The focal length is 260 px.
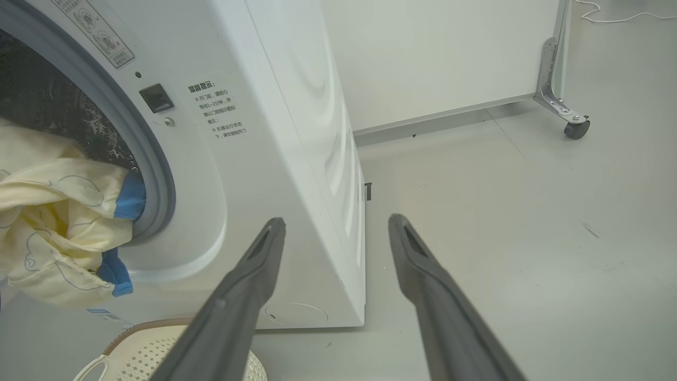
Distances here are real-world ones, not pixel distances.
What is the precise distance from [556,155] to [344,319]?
66.9cm

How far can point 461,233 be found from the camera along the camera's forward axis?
57.3 cm

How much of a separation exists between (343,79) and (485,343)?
793mm

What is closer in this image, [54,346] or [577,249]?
[577,249]

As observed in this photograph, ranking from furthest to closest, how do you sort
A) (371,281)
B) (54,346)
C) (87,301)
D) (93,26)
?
(54,346)
(371,281)
(87,301)
(93,26)

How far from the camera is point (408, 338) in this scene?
1.452 feet

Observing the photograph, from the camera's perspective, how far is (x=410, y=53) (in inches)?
28.58

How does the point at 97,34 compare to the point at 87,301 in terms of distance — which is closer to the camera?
the point at 97,34

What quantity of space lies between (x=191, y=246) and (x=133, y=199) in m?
0.096

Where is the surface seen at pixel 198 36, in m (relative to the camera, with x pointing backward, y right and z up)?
(-0.173, -0.093, 0.102)

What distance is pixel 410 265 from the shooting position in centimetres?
8.4

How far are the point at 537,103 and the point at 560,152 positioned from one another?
280 mm

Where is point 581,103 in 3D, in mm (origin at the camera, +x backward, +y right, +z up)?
(-795, 764, 266)

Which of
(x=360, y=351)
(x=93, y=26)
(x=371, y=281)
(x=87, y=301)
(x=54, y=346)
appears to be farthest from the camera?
(x=54, y=346)

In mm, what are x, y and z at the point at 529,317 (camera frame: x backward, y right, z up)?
(-415, 310, -208)

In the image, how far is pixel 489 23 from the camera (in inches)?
26.63

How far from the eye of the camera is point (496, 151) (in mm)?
739

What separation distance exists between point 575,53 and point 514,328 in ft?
4.086

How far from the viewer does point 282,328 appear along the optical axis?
51.5 cm

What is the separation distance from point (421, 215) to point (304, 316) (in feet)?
1.186

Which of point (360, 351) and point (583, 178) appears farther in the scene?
point (583, 178)

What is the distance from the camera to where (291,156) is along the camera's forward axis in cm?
24.4

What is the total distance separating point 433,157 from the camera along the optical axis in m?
0.801
